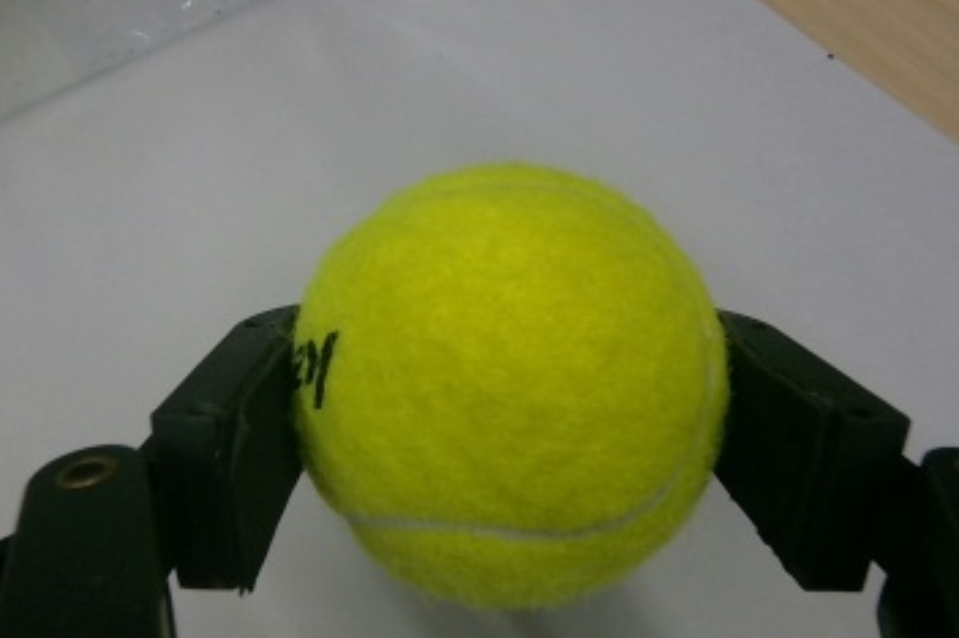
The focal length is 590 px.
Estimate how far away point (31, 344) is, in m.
0.16
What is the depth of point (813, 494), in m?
0.07
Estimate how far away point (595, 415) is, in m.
0.07
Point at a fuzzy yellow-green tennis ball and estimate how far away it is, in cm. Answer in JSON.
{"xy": [510, 353], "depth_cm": 7.1}
